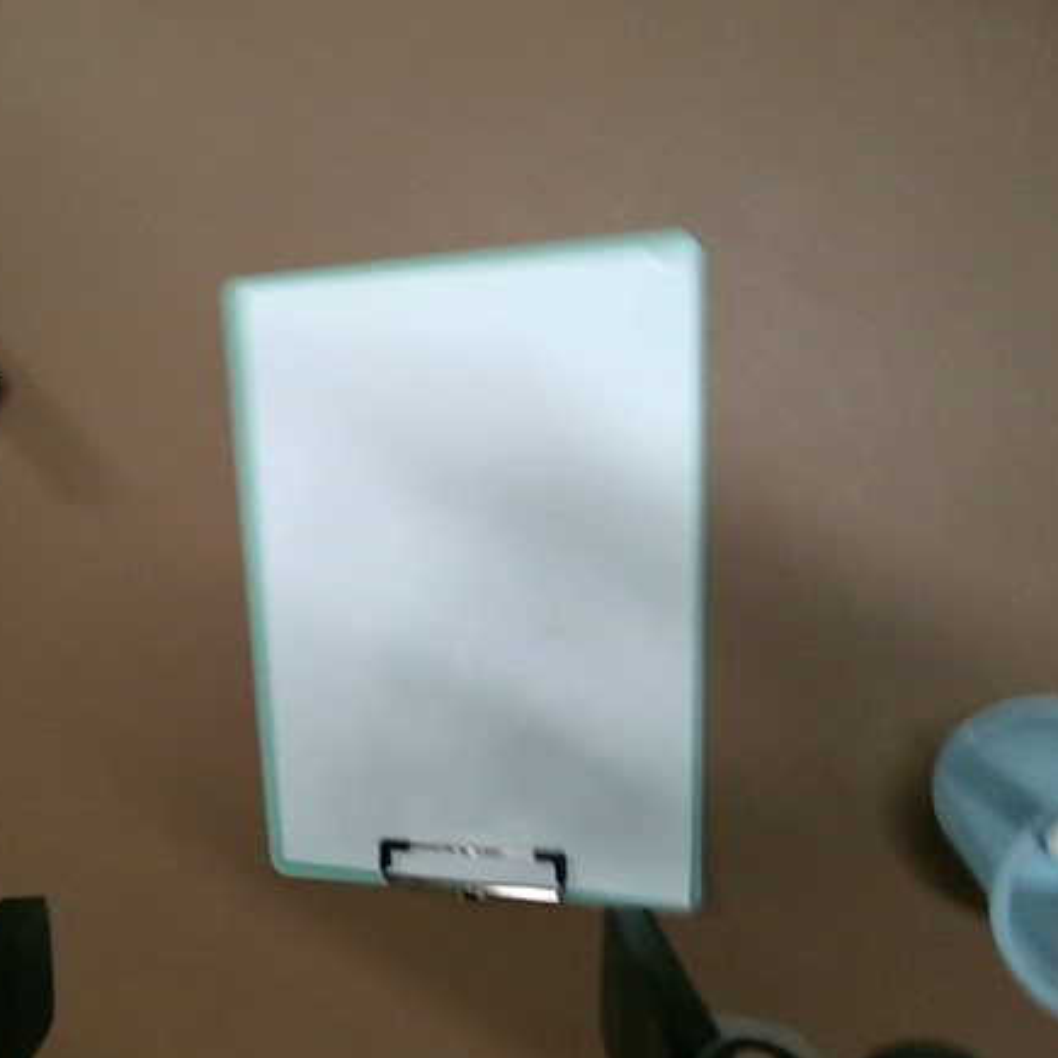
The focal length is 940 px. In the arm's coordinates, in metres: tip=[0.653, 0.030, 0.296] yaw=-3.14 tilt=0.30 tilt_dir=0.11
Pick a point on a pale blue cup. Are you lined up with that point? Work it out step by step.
Pale blue cup: at (1051, 794)
Spot straight below the gripper: (553, 623)
Gap right in the picture ~ 0.181 m
Gap up in the picture ~ -0.036 m
Picture right, in the arm's axes = (cos(yaw), sin(yaw)) = (cos(-3.14), sin(-3.14)) = (-1.000, -0.002)
Picture up, in the arm's axes = (-sin(yaw), cos(yaw)) = (0.002, -1.000)
Move = gap right * picture right + gap up * picture up = 0.181 * (-1.000, -0.002) + (-0.036) * (0.002, -1.000) = (-0.181, 0.036) m
Target = tip + move = (0.653, 0.030) + (-0.181, 0.036) = (0.472, 0.066) m
Distance to move = sqrt((-0.181)**2 + 0.036**2) = 0.185 m
Lined up (within 0.02 m)? 0.185 >= 0.02, so no
